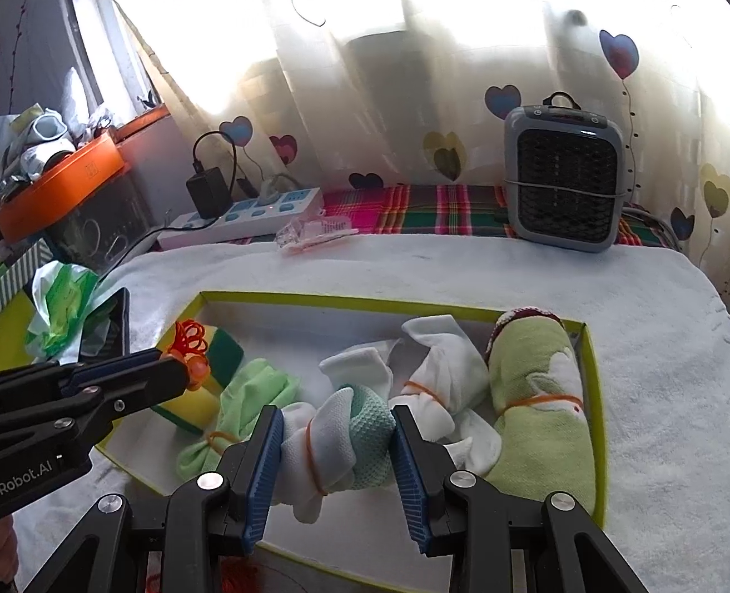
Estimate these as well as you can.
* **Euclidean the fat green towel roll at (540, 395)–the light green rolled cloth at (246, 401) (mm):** 154
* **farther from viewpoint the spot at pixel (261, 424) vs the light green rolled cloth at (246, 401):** light green rolled cloth at (246, 401)
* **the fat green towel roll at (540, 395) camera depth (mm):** 132
